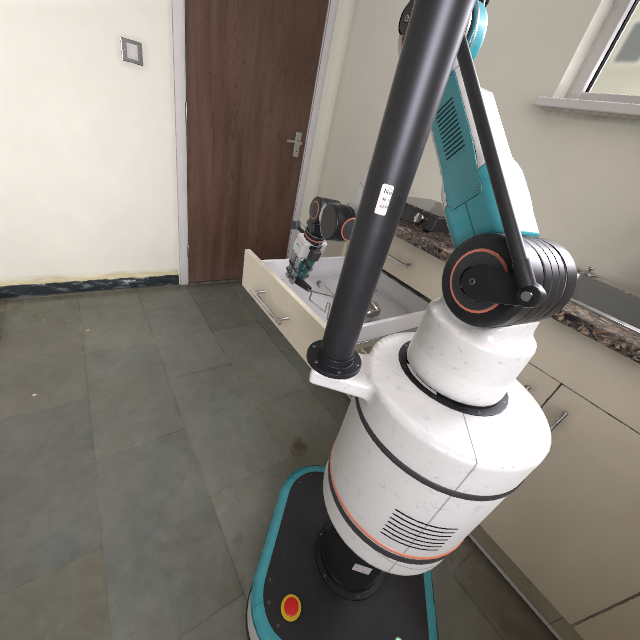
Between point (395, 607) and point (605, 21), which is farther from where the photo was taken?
point (605, 21)

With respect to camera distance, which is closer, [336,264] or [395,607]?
[395,607]

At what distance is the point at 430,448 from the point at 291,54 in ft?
7.349

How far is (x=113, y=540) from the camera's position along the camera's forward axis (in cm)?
90.4

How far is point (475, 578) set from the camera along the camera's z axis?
1026mm

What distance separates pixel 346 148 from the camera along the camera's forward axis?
2059 millimetres

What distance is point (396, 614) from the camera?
744 millimetres

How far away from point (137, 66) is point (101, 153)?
1.472 ft

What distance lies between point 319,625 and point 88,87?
7.198ft

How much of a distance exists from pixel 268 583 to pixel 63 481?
0.772 metres

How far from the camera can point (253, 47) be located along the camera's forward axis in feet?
5.489

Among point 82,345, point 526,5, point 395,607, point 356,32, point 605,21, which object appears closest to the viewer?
point 395,607

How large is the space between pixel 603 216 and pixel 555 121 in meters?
0.406

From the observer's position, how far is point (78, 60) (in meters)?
1.353

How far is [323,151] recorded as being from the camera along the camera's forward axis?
7.324 feet

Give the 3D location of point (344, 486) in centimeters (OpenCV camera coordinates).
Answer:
(4.4, 29.7, 54.5)

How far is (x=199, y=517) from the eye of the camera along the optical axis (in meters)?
1.001

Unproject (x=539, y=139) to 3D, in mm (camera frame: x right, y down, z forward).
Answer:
(866, -712, 1204)

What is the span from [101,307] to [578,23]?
248.4cm

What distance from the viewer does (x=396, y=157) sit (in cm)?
31.6

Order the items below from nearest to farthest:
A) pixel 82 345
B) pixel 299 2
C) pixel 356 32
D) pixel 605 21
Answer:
pixel 605 21 < pixel 82 345 < pixel 299 2 < pixel 356 32

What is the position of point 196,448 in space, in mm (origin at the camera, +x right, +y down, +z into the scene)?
(-483, 503, 1194)

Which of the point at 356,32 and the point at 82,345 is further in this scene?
the point at 356,32
